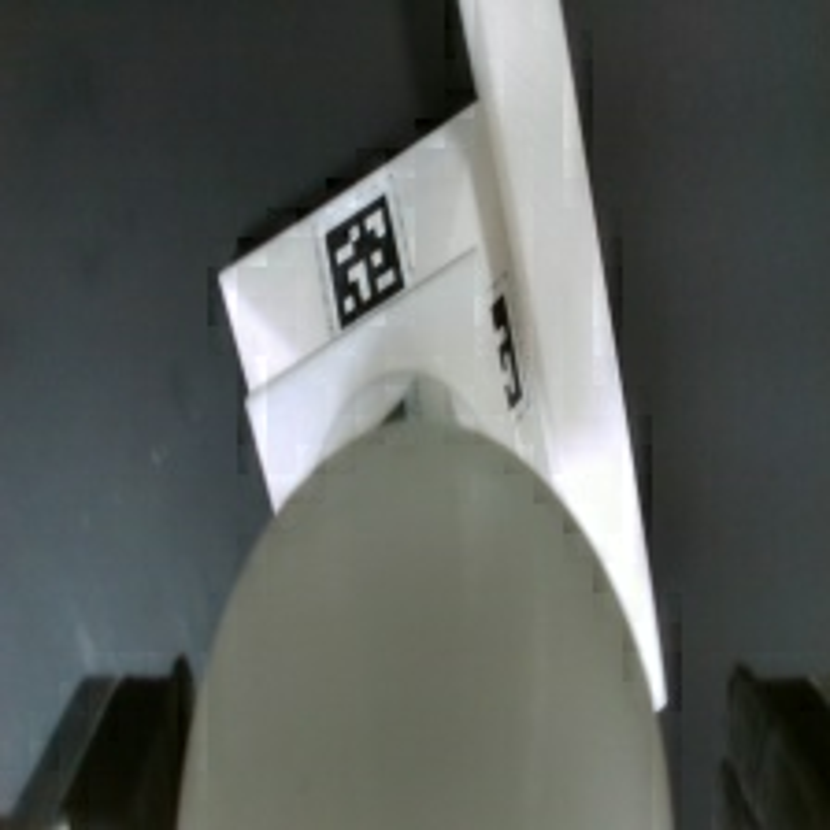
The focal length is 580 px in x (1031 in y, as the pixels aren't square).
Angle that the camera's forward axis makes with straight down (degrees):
15°
